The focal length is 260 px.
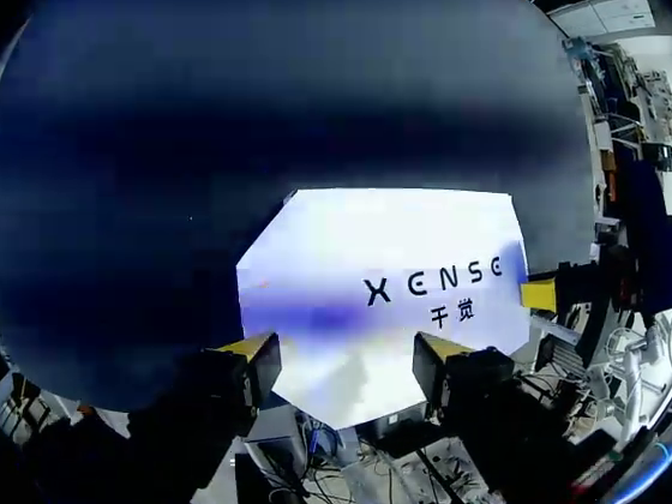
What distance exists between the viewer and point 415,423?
2.870 ft

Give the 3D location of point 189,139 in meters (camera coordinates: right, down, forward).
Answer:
(-0.109, -0.081, 0.150)

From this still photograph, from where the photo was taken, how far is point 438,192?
0.169 metres

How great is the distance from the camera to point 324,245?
0.145 metres

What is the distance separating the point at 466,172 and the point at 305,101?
16.6 cm

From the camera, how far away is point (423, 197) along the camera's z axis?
0.541 ft

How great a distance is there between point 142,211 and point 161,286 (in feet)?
0.193

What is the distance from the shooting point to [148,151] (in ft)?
0.464

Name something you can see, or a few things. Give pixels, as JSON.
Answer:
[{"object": "box", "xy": [382, 286]}]

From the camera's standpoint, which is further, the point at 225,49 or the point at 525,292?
the point at 525,292

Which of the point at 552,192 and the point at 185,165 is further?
the point at 552,192

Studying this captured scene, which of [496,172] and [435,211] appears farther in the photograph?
[496,172]

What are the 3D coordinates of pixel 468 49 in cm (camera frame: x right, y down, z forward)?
(15.5, -24.0, 19.8)

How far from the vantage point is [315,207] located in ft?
0.477

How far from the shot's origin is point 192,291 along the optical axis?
0.559 ft

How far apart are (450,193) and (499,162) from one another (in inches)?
5.11

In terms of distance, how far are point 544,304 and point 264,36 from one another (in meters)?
0.344

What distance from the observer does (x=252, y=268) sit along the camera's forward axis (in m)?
0.134
